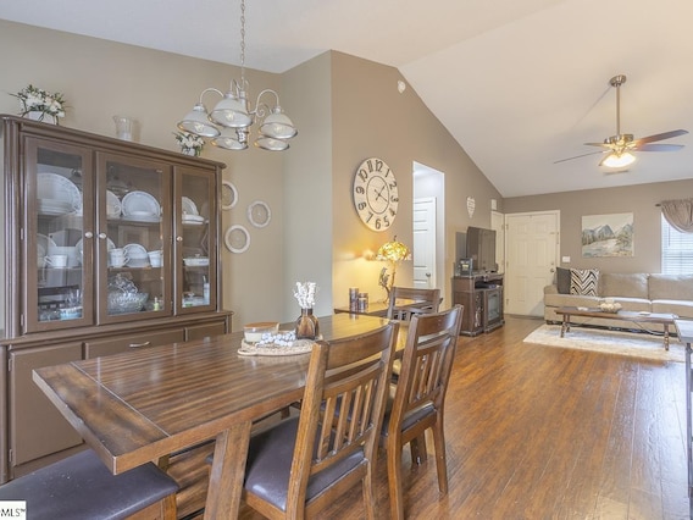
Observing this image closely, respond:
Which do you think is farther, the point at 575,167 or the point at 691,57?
the point at 575,167

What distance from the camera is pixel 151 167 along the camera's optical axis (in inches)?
97.6

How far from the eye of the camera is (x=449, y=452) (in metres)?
2.20

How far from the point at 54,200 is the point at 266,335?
1.55 m

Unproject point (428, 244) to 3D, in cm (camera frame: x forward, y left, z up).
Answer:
(537, -128, 24)

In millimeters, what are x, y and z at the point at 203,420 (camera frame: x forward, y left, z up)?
(963, 385, -433)

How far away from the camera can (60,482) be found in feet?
3.54

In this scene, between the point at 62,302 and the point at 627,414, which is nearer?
the point at 62,302

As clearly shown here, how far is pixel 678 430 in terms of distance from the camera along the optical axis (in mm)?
2404

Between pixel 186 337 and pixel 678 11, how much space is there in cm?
512

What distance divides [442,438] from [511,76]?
4.18 m

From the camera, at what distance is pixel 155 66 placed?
284 cm

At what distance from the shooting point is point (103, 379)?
4.19 feet

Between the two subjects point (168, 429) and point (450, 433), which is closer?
point (168, 429)

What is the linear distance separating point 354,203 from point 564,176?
4.84m

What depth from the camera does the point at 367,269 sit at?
3779mm

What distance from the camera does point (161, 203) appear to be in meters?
2.55

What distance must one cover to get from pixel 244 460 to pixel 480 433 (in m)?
1.90

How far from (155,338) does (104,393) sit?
1.40 m

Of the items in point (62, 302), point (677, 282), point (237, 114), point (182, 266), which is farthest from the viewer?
point (677, 282)

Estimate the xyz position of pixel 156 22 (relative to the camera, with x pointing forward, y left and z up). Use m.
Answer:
(2.54, 1.34, 1.68)

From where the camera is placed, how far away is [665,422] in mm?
2529

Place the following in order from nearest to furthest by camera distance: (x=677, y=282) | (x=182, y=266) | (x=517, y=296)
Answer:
(x=182, y=266) → (x=677, y=282) → (x=517, y=296)
